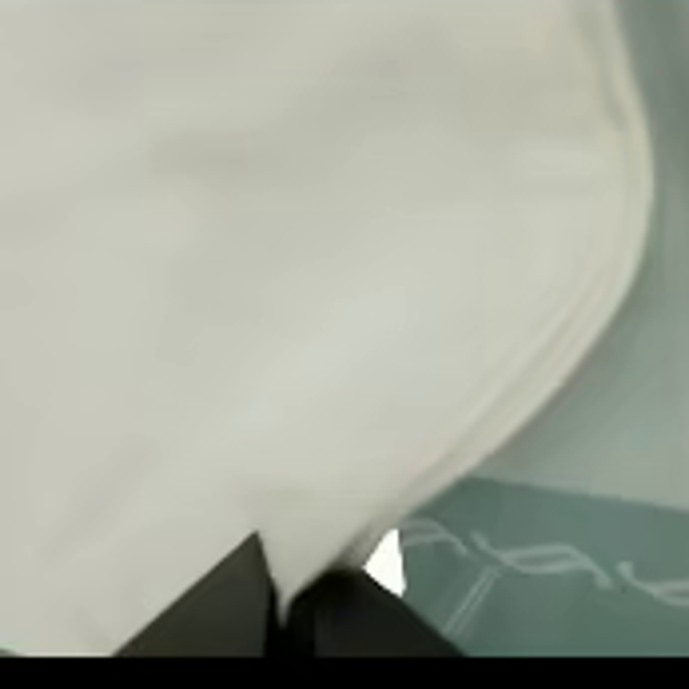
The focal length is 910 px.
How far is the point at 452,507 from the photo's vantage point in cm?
24.9

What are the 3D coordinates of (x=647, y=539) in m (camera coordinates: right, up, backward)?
(0.073, -0.047, -0.225)

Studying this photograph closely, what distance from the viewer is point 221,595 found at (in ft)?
0.494

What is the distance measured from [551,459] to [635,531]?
0.084 ft

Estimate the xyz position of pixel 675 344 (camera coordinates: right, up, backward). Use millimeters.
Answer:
(71, 0, -202)

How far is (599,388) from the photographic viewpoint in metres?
0.215

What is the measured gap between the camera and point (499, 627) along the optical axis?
258mm

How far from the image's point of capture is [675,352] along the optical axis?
0.666 ft

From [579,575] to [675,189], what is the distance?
0.339 feet

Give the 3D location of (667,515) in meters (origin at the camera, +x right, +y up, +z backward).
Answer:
(0.075, -0.040, -0.220)

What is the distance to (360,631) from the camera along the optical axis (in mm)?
138

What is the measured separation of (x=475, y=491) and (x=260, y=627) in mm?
108

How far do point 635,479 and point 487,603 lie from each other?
61mm

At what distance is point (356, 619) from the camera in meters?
0.143

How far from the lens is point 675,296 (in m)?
0.198

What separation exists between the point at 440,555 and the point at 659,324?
3.71 inches

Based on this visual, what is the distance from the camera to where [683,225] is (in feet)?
0.625
